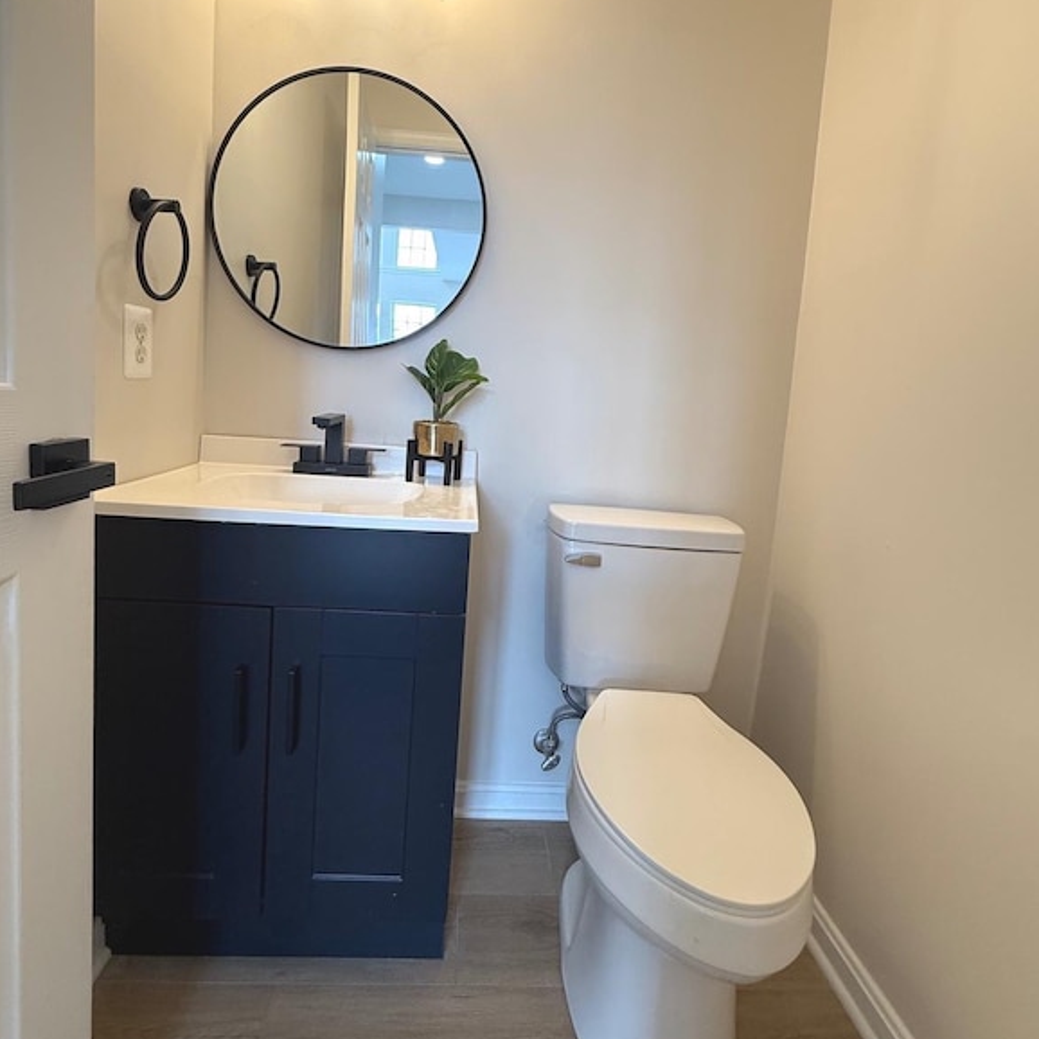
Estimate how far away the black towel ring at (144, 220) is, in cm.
115.3
